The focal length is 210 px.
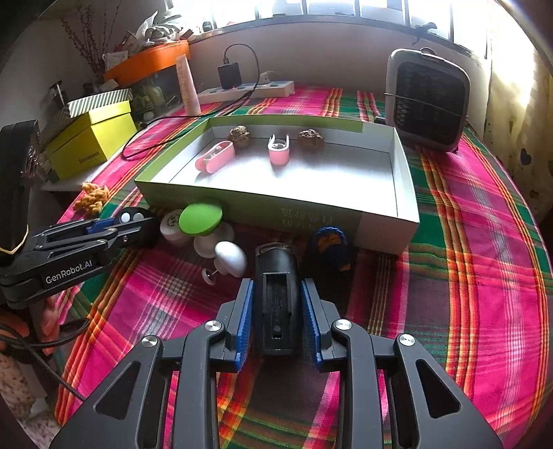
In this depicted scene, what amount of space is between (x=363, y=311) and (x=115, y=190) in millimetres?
334

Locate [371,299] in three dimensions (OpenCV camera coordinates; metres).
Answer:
(0.060, 0.042, 0.117)

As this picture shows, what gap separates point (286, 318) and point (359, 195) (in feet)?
0.40

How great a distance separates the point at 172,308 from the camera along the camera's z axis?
0.13m

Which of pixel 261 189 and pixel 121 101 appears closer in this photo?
pixel 261 189

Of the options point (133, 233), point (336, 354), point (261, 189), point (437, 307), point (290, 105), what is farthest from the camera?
point (290, 105)

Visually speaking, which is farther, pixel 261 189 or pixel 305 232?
pixel 261 189

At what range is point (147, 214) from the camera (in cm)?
16.8

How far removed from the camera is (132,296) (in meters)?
0.14

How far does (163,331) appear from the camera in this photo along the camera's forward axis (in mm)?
117

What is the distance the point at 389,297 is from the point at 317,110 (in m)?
0.33

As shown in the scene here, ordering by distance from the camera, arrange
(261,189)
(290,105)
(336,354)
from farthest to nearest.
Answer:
(290,105), (261,189), (336,354)

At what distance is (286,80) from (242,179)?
1.576ft

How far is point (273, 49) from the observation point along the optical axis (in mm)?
428

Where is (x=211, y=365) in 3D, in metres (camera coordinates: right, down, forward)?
(-0.023, 0.048, 0.063)

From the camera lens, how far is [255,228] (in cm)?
16.3

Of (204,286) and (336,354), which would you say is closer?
(336,354)

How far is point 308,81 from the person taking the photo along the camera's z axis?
18.83 inches

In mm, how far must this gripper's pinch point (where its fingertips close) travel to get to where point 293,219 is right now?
47

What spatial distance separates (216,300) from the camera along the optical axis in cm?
13.0

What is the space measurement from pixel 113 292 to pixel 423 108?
0.39 m

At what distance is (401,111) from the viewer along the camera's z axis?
8.07 inches

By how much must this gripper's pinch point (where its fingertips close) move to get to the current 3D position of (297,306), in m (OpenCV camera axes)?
(0.011, 0.003, -0.024)

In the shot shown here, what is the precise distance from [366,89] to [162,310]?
24.30 inches

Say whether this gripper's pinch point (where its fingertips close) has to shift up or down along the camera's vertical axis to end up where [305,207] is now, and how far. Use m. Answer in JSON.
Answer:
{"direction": "up", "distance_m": 0.051}

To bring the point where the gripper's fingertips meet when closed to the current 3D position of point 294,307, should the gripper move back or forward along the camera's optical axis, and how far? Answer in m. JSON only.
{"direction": "back", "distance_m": 0.025}

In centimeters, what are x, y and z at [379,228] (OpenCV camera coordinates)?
(6.4, -0.2, 11.8)
